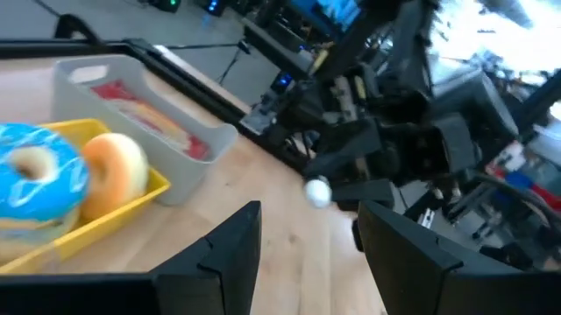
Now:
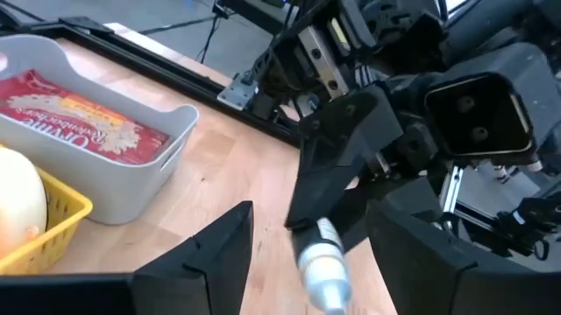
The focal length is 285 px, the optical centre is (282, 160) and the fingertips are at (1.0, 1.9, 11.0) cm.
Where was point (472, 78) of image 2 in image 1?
[428, 129]
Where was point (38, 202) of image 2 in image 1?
[143, 174]
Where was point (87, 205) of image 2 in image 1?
[166, 183]
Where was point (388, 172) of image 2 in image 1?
[368, 176]
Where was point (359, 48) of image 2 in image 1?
[370, 98]
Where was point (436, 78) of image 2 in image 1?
[410, 126]
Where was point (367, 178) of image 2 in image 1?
[355, 178]
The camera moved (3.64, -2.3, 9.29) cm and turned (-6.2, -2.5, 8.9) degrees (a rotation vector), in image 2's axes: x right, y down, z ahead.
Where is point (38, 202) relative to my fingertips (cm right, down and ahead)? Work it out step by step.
Same point in image 1: (143, 174)
Lens distortion: small
Corrected for the turn = (143, 174) rotated by (6.2, 2.5, -8.9) degrees = (160, 163)
Parallax in x = 160 − 38 = 122 px
Pixels from centre = 160 − 282 = -122 px
Depth = (focal length × move right − pixels from centre × move ahead) / parallax = (285 × 3.64 − (-122) × 9.29) / 122 = (1037.4 − (-1133.38)) / 122 = 2170.78 / 122 = 17.8 cm
Right of the camera ≈ -15.5 cm
Down from the camera ≈ 2.6 cm
Offset = (right, down, depth) − fingertips = (-15.5, 2.6, 17.8) − (1.0, 1.9, 11.0) = (-16.5, 0.7, 6.8) cm
Would closing now pinch that exact spot? no
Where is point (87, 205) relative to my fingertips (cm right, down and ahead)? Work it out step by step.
Same point in image 1: (166, 183)
Lens distortion: small
Corrected for the turn = (166, 183) rotated by (6.2, 2.5, -8.9) degrees = (183, 168)
Parallax in x = 183 − 87 = 96 px
Pixels from centre = 183 − 282 = -99 px
Depth = (focal length × move right − pixels from centre × move ahead) / parallax = (285 × 3.64 − (-99) × 9.29) / 96 = (1037.4 − (-919.71)) / 96 = 1957.11 / 96 = 20.4 cm
Right of the camera ≈ -14.2 cm
Down from the camera ≈ 3.2 cm
Offset = (right, down, depth) − fingertips = (-14.2, 3.2, 20.4) − (1.0, 1.9, 11.0) = (-15.2, 1.3, 9.4) cm
Would closing now pinch that exact spot? no
